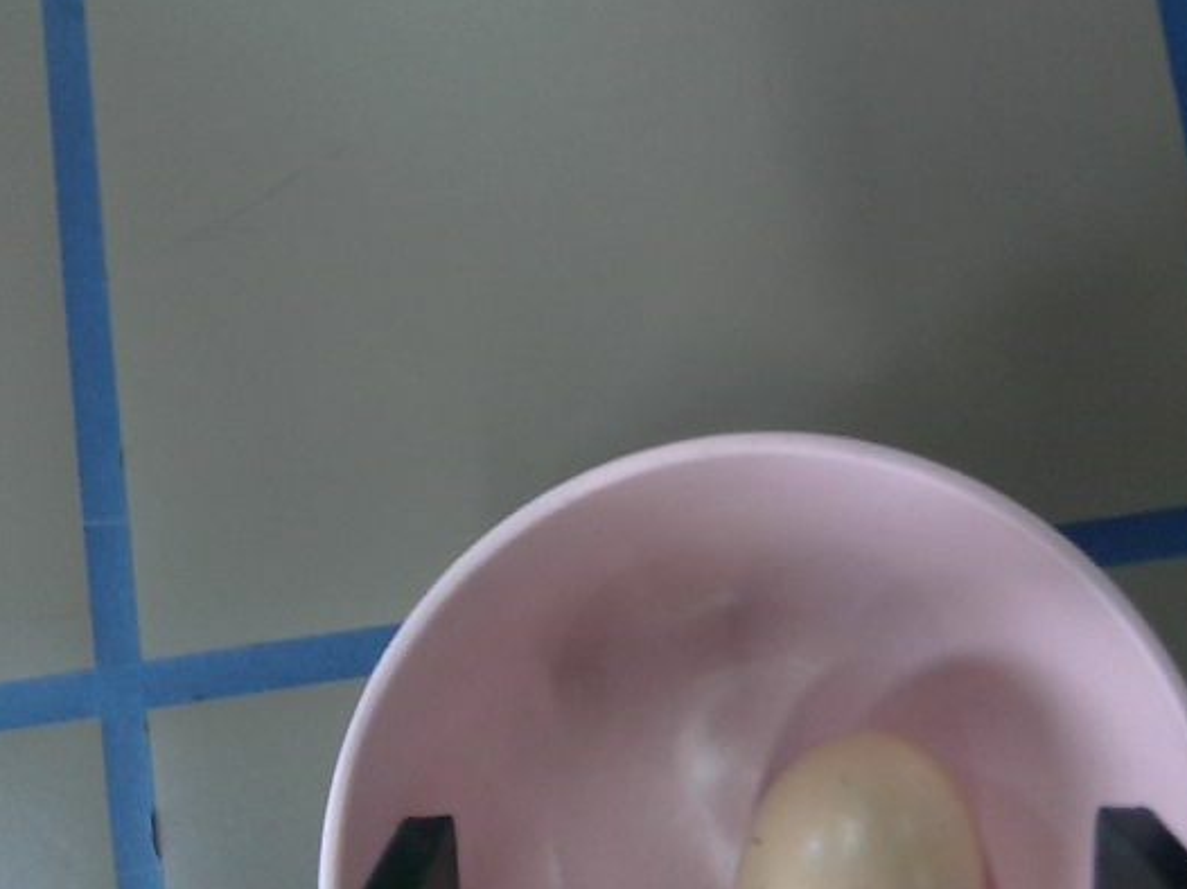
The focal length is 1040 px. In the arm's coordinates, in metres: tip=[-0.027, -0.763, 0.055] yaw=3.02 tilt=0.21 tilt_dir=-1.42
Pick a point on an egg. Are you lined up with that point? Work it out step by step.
Egg: at (860, 876)
Going straight down, the gripper lands at: (763, 796)
Offset right in the image ≈ 0.016 m
Offset up in the image ≈ -0.012 m
Image right, in the arm's axes = (cos(yaw), sin(yaw)) = (cos(3.02), sin(3.02)) = (-0.993, 0.121)
Image up, in the arm's axes = (-sin(yaw), cos(yaw)) = (-0.121, -0.993)
Move = offset right × image right + offset up × image up = 0.016 × (-0.993, 0.121) + (-0.012) × (-0.121, -0.993) = (-0.014, 0.014) m
Target = tip + move = (-0.027, -0.763) + (-0.014, 0.014) = (-0.041, -0.749) m
Length of the move = √((-0.014)² + 0.014²) = 0.01980 m
Lined up (within 0.02 m)? 0.01980 < 0.02, so yes
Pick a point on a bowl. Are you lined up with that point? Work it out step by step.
Bowl: at (637, 596)
Going straight down, the gripper lands at: (763, 796)
Offset right in the image ≈ -0.022 m
Offset up in the image ≈ 0.036 m
Image right, in the arm's axes = (cos(yaw), sin(yaw)) = (cos(3.02), sin(3.02)) = (-0.993, 0.121)
Image up, in the arm's axes = (-sin(yaw), cos(yaw)) = (-0.121, -0.993)
Move = offset right × image right + offset up × image up = -0.022 × (-0.993, 0.121) + 0.036 × (-0.121, -0.993) = (0.017, -0.038) m
Target = tip + move = (-0.027, -0.763) + (0.017, -0.038) = (-0.010, -0.801) m
Length of the move = √(0.017² + (-0.038)²) = 0.042 m
Lined up (within 0.02 m)? 0.042 ≥ 0.02, so no
